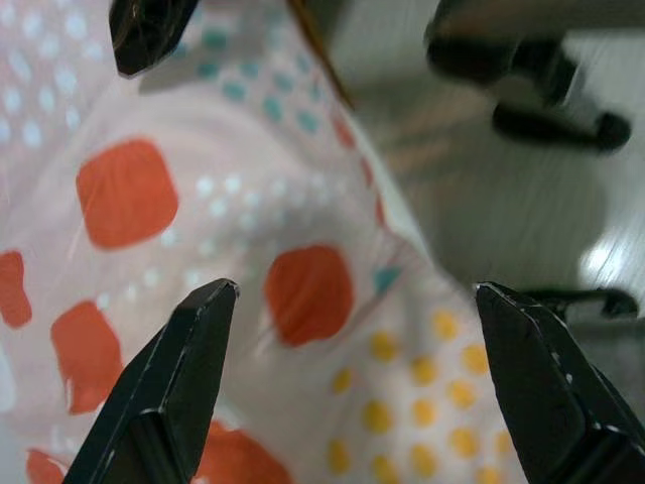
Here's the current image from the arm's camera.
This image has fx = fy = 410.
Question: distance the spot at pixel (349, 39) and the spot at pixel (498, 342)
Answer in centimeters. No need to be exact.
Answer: ~92 cm

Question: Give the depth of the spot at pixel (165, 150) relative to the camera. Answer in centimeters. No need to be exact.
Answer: ~18 cm

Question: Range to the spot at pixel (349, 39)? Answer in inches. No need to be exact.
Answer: ~35 in

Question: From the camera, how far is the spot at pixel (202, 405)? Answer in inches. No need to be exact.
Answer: ~3 in

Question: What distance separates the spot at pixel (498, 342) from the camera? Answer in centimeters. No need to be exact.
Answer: ~10 cm

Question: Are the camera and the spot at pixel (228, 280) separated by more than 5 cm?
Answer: yes

